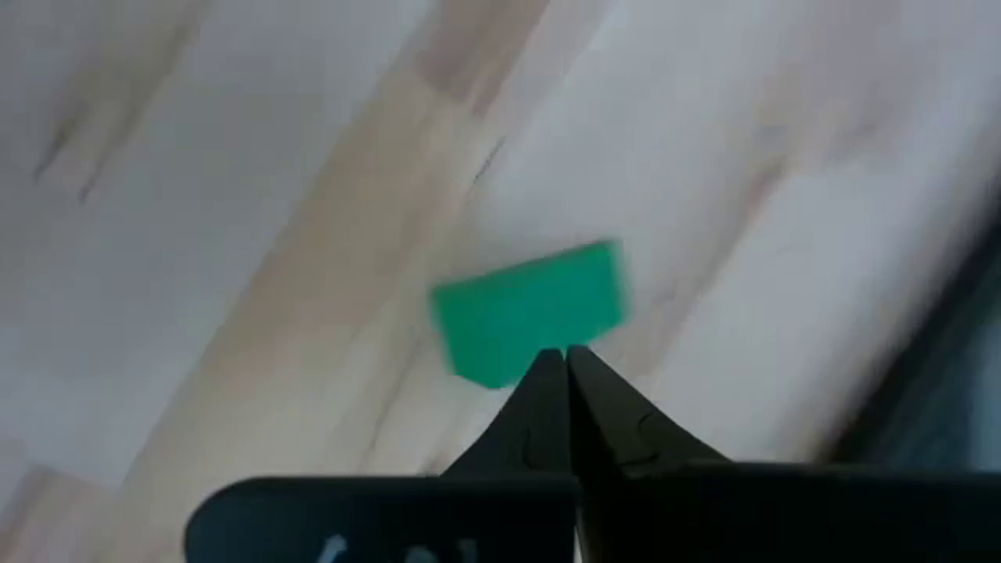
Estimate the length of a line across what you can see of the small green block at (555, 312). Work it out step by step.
Physical span ~ 6.3 cm
Edge pixels: (443, 343), (627, 293)
Span in pixels = sqrt((627 - 443)**2 + (343 - 293)**2) = 191 px
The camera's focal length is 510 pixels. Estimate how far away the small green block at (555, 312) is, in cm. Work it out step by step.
Distance from the camera = focal length * physical span / span in pixels = 510 * 6.3 / 191 = 16.8 cm
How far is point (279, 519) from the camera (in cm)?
3.5
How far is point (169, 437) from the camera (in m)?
0.139
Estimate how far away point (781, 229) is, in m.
0.185
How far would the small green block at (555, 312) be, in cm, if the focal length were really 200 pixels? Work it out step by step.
Distance from the camera = focal length * physical span / span in pixels = 200 * 6.3 / 191 = 6.6 cm
